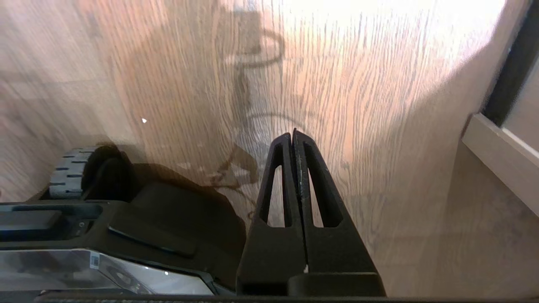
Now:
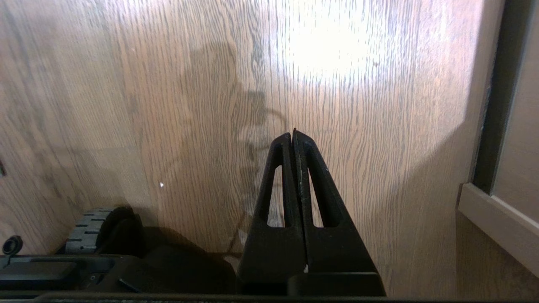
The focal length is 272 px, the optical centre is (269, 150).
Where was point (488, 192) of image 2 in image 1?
[499, 125]
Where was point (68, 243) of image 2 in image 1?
[51, 187]
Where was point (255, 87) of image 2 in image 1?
[242, 2]
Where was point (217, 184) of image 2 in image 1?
[206, 118]
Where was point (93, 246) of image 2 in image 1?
[79, 190]
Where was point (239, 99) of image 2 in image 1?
[224, 16]
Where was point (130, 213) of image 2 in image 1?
[114, 152]
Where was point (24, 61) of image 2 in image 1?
out of view
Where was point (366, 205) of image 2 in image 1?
[366, 138]
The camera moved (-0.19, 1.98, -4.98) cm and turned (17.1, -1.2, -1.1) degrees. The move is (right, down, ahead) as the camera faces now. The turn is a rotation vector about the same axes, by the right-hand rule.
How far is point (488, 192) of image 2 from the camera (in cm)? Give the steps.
Same point in image 1: (499, 125)
Lens distortion: small
Corrected for the turn = (499, 125) rotated by (-17.1, 1.2, 1.1) degrees = (513, 212)
Parallax in x = 513 - 488 = 25 px
Pixels from centre = 513 - 269 = 244 px
Depth = (focal length × move right - pixels from centre × move ahead) / parallax = (272 × (-0.19) - 244 × (-4.98)) / 25 = (-51.68 - (-1215.12)) / 25 = 1163.44 / 25 = 46.5 cm
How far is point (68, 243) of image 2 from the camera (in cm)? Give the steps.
Same point in image 1: (51, 187)
Lens distortion: small
Corrected for the turn = (51, 187) rotated by (-17.1, 1.2, 1.1) degrees = (40, 270)
Parallax in x = 40 - 68 = -28 px
Pixels from centre = 40 - 269 = -229 px
Depth = (focal length × move right - pixels from centre × move ahead) / parallax = (272 × (-0.19) - (-229) × (-4.98)) / (-28) = (-51.68 - 1140.42) / (-28) = -1192.1 / (-28) = 42.6 cm
